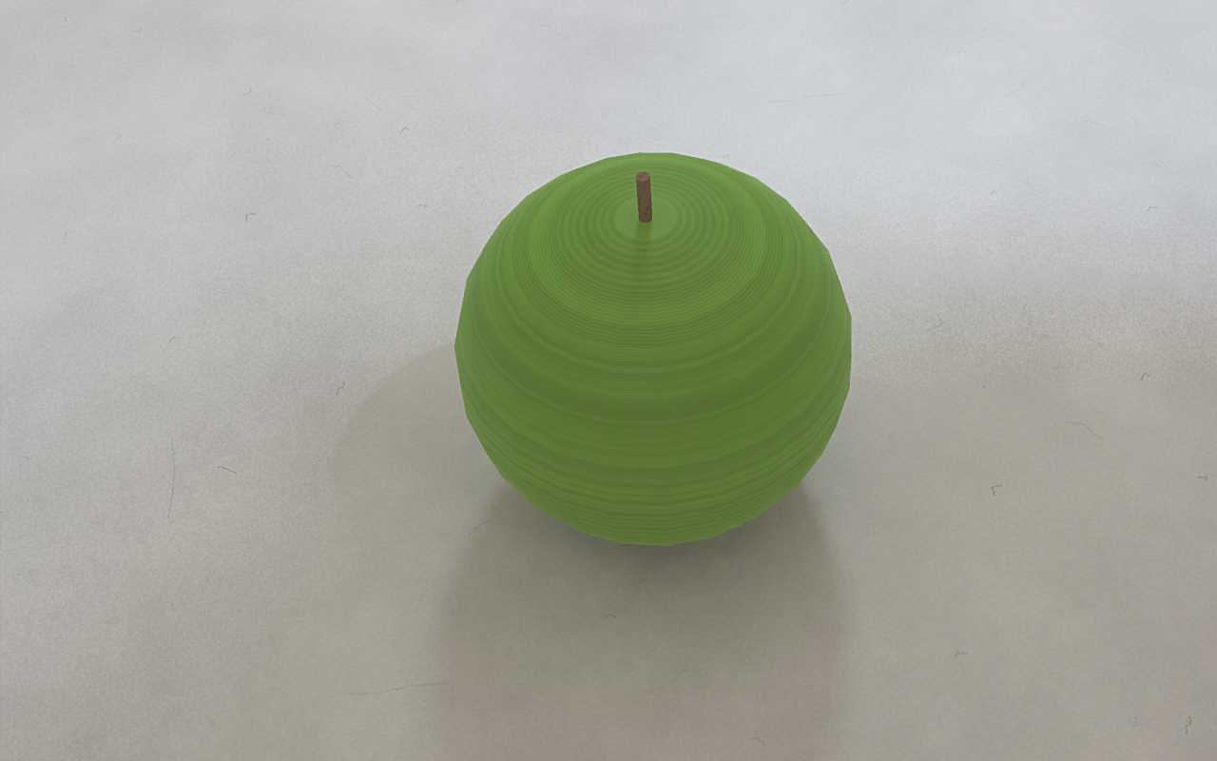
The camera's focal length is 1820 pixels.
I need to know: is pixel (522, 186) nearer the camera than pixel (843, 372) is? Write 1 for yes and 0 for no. 0
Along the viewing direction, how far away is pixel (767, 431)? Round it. 33 cm.
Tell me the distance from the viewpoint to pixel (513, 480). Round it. 34 cm.
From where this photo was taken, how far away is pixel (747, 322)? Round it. 32 cm.
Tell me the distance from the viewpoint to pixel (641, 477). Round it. 33 cm.
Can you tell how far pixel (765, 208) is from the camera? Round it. 34 cm.
